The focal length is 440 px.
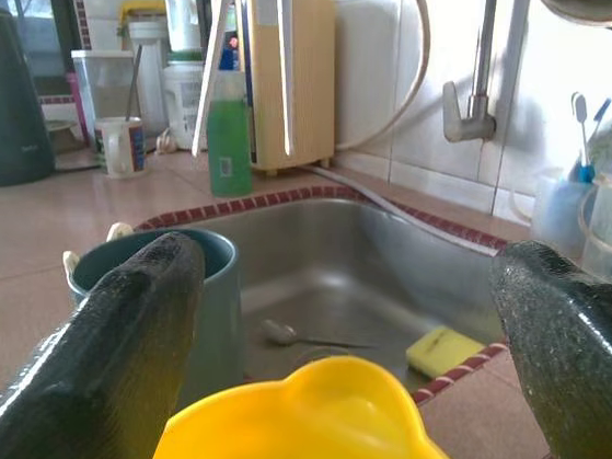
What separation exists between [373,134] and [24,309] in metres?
0.533

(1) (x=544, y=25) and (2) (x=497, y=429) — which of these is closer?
(2) (x=497, y=429)

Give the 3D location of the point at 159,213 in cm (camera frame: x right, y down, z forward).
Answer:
(-19.5, -2.2, 58.6)

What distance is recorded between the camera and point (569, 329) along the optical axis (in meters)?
0.069

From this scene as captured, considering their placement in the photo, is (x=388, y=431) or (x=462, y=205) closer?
(x=388, y=431)

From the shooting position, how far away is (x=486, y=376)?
0.284 meters

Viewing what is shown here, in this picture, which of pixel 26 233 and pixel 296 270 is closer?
pixel 26 233

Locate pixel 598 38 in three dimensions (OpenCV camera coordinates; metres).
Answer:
(0.294, -0.192, 0.437)

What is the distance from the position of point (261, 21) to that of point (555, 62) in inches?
15.54

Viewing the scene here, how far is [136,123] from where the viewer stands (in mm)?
741

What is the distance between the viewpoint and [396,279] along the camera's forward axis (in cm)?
61.4

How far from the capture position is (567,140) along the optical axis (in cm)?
48.0

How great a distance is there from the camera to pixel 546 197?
17.40 inches

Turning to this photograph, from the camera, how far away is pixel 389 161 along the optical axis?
27.99 inches

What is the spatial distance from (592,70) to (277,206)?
0.416m

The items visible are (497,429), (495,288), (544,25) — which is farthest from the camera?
(544,25)

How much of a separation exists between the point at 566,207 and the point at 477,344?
0.185 metres

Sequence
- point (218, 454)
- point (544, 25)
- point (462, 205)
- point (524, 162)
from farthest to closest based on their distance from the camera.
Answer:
point (462, 205) → point (524, 162) → point (544, 25) → point (218, 454)

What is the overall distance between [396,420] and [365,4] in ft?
2.197

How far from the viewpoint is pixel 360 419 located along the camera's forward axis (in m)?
0.173

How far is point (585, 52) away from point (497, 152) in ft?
0.466

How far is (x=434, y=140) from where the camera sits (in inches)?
24.82

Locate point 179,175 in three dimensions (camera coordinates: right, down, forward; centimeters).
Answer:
(-22.0, -9.3, 76.6)
